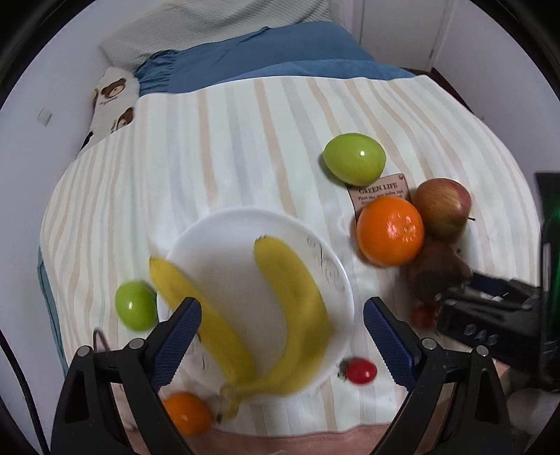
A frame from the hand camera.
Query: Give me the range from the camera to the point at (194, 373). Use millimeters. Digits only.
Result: 179
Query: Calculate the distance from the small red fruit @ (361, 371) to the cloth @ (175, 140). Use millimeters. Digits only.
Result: 319
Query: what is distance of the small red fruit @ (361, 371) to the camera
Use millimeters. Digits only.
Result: 154
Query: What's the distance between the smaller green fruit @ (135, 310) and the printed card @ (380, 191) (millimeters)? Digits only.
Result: 270
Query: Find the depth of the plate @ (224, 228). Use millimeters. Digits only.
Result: 203
